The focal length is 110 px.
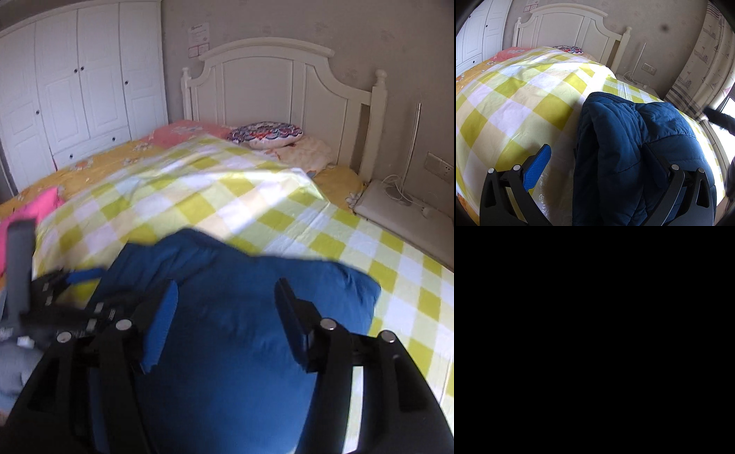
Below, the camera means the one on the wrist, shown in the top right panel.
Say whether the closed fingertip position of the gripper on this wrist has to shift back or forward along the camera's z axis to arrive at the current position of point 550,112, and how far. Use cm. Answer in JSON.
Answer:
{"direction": "forward", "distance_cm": 2.5}

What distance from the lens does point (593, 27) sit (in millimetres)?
787

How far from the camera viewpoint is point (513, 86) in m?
0.16

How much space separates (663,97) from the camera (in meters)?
1.14

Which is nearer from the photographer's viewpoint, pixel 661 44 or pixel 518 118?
pixel 518 118

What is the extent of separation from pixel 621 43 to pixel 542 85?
3.196 feet

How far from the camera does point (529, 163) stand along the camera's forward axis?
2.72 inches

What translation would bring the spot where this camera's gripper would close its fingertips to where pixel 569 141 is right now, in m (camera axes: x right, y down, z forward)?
(-0.039, 0.004, 0.022)

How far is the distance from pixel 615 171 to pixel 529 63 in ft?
1.01

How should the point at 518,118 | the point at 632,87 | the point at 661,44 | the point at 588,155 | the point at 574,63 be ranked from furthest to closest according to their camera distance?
the point at 661,44
the point at 632,87
the point at 574,63
the point at 518,118
the point at 588,155

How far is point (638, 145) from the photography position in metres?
0.11

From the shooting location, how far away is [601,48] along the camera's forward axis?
3.002 ft

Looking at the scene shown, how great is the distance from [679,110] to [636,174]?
103.5cm

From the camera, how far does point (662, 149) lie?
0.370ft

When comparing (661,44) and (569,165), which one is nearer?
(569,165)

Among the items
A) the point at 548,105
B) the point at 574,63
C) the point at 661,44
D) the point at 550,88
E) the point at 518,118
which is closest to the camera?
the point at 518,118

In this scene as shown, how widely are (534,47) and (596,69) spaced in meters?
1.15

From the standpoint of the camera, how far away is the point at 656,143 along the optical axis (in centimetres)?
11.7

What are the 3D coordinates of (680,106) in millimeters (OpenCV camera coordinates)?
(801, -81, 788)

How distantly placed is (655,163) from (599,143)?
55 millimetres

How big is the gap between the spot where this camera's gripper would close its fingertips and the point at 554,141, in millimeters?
56

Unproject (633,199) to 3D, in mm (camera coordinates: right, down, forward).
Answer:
(32, 72, 67)

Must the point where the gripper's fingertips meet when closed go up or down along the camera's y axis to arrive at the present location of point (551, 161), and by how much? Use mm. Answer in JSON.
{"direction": "down", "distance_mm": 24}

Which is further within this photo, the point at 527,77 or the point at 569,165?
the point at 527,77

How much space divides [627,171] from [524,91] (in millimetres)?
195

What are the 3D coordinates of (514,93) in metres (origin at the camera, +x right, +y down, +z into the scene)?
(-0.143, -0.038, 0.147)

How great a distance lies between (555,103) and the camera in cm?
17.1
